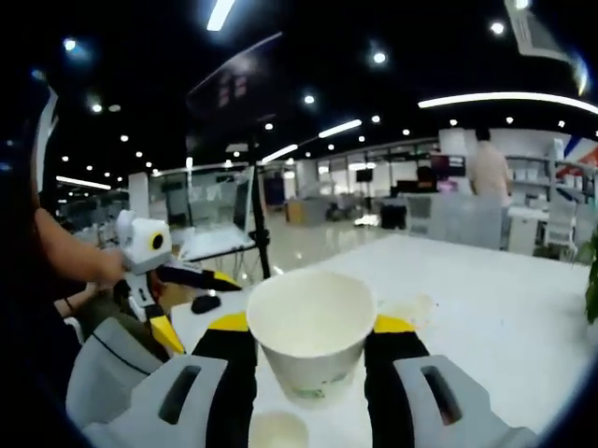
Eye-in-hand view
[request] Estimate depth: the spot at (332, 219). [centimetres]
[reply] Approx. 606.2 centimetres.
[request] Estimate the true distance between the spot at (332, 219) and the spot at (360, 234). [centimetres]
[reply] Approx. 176.4 centimetres.
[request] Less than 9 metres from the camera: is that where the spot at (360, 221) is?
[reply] Yes.
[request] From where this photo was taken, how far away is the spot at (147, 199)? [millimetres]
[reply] Approx. 5258 millimetres.
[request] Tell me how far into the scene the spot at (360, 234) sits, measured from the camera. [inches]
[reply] Approx. 173.3 inches.
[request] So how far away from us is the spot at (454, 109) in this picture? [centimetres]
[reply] Approx. 293.4 centimetres.
